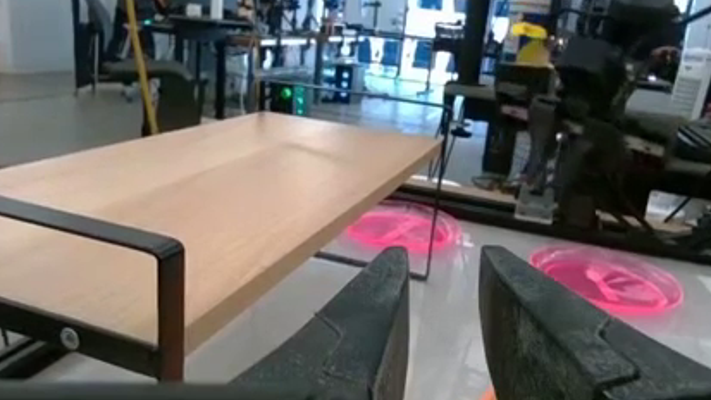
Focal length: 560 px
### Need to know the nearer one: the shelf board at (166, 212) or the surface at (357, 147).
The shelf board at (166, 212)

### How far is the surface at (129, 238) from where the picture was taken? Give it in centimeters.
18 cm

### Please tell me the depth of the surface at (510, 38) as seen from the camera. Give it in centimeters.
123 cm

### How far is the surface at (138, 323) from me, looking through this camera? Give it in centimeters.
19 cm

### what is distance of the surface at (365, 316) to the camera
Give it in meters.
0.08 m

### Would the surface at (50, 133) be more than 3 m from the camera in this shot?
Yes

